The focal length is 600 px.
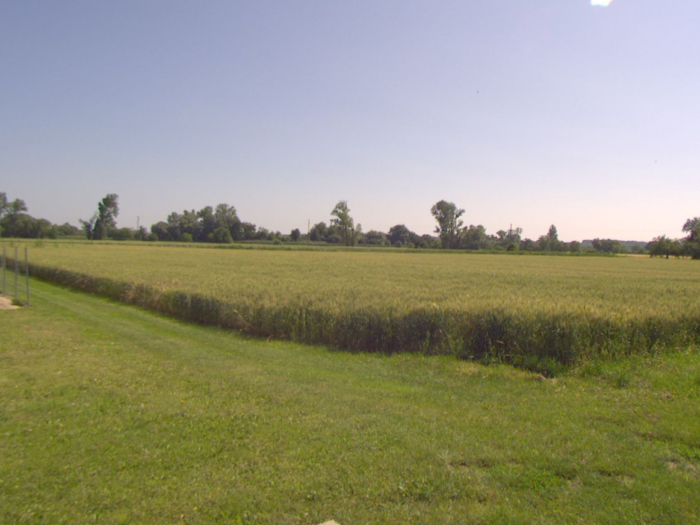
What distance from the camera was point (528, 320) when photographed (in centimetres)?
839

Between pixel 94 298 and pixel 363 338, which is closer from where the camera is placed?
pixel 363 338

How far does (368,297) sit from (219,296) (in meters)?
5.12

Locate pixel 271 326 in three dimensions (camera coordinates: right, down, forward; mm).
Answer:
(-1734, 1358, 13296)

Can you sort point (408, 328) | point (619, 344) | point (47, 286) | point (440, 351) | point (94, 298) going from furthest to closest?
point (47, 286)
point (94, 298)
point (408, 328)
point (440, 351)
point (619, 344)

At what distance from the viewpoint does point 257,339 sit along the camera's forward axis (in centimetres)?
1298

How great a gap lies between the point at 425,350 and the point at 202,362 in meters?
3.51

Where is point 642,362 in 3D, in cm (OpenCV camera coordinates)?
(361, 118, 726)

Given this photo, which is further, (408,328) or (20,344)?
(20,344)

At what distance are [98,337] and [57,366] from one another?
3.66m

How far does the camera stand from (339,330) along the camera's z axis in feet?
37.7

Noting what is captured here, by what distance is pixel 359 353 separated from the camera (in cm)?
1013

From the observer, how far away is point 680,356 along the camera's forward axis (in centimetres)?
836

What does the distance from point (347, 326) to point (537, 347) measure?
13.2ft

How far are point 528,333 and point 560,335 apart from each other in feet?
1.70

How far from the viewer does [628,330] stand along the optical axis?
8215mm

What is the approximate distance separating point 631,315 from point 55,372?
8047mm

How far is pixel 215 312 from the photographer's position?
15.6m

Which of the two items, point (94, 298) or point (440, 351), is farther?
point (94, 298)

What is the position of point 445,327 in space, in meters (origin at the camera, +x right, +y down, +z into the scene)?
(1.54, 1.01, 9.53)

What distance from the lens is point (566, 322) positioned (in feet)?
26.3

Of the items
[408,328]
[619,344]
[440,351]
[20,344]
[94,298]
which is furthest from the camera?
[94,298]

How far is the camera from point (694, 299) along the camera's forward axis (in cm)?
1174
